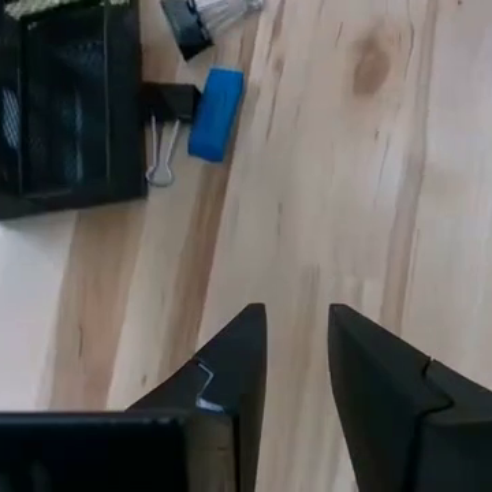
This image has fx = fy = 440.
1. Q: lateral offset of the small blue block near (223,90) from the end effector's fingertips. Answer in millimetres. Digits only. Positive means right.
-33
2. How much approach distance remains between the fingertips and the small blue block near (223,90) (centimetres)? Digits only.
15.9
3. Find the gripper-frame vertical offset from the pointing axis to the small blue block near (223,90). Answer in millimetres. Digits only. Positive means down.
-54
